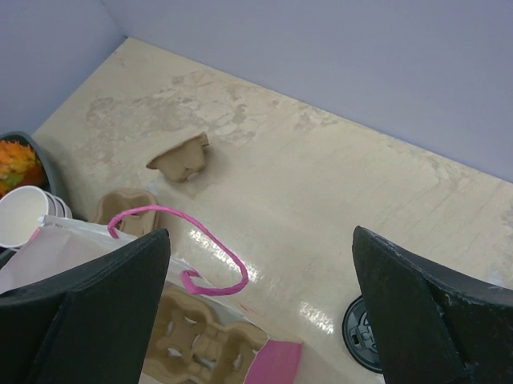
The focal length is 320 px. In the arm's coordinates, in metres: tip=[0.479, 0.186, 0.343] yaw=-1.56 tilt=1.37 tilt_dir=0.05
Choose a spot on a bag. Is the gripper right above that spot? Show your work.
Bag: pixel (209, 339)
Spot straight below the gripper: (304, 319)
Error right in the image ≈ -0.124 m
Error up in the image ≈ -0.027 m
Image right, in the arm's axes = (cos(yaw), sin(yaw)) = (cos(-1.56), sin(-1.56)) = (0.011, -1.000)
Image up, in the arm's axes = (-sin(yaw), cos(yaw)) = (1.000, 0.011)
Move = error right · image right + error up · image up = -0.124 · (0.011, -1.000) + (-0.027) · (1.000, 0.011) = (-0.028, 0.124) m
New position = tip + move = (0.479, 0.186) + (-0.028, 0.124) = (0.451, 0.310) m
Distance to move = √((-0.028)² + 0.124²) = 0.127 m
Lined up (within 0.02 m)? 0.127 ≥ 0.02, so no
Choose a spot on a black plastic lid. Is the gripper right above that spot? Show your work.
Black plastic lid: pixel (357, 331)
Spot straight below the gripper: (304, 319)
Error right in the image ≈ 0.067 m
Error up in the image ≈ -0.019 m
Image right, in the arm's axes = (cos(yaw), sin(yaw)) = (cos(-1.56), sin(-1.56)) = (0.011, -1.000)
Image up, in the arm's axes = (-sin(yaw), cos(yaw)) = (1.000, 0.011)
Move = error right · image right + error up · image up = 0.067 · (0.011, -1.000) + (-0.019) · (1.000, 0.011) = (-0.018, -0.067) m
New position = tip + move = (0.479, 0.186) + (-0.018, -0.067) = (0.461, 0.119) m
Distance to move = √((-0.018)² + (-0.067)²) = 0.069 m
Lined up (within 0.02 m)? 0.069 ≥ 0.02, so no
